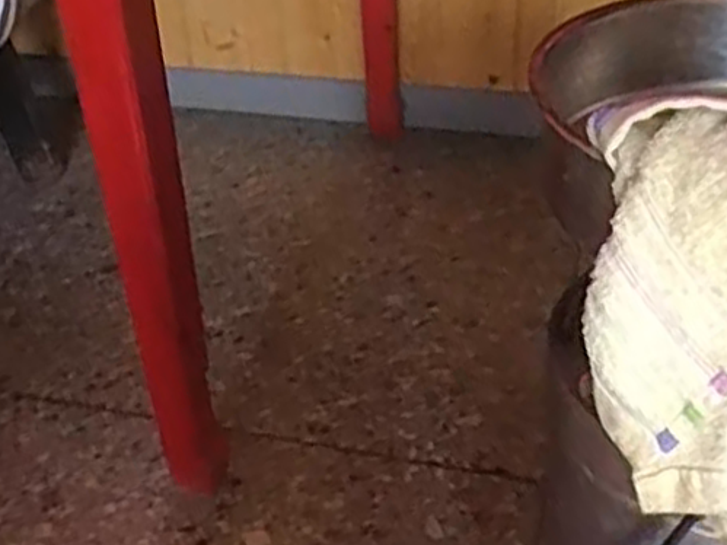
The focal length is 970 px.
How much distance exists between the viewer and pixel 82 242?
1448 mm

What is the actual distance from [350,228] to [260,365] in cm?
30.8

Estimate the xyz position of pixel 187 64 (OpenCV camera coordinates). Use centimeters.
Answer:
(-30.3, -35.7, 167.1)

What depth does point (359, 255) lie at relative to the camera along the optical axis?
1397 millimetres

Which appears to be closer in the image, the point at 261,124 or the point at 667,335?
the point at 667,335

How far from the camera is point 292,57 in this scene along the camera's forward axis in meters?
1.837

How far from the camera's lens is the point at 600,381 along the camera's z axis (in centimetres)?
40.9

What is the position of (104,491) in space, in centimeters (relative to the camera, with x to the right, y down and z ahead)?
(-28.8, 24.3, 108.0)

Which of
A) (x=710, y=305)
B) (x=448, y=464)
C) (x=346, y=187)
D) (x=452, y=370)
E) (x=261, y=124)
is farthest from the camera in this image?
(x=261, y=124)

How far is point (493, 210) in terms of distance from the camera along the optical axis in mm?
1405

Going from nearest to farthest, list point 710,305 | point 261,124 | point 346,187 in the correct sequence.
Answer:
point 710,305
point 346,187
point 261,124

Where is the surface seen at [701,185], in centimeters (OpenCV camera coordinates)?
(12.8, -3.3, 37.0)

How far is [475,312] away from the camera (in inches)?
49.51

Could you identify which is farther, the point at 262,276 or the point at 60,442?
the point at 262,276

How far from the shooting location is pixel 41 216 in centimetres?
149.7

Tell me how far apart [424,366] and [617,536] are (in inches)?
25.28

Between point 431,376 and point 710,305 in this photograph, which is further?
point 431,376

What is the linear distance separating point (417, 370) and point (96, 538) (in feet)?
1.370

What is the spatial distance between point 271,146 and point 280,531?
2.551 feet

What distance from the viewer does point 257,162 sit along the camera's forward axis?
1.587m

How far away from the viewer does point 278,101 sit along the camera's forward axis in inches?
66.71

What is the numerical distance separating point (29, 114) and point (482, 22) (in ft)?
2.474

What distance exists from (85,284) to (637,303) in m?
1.092
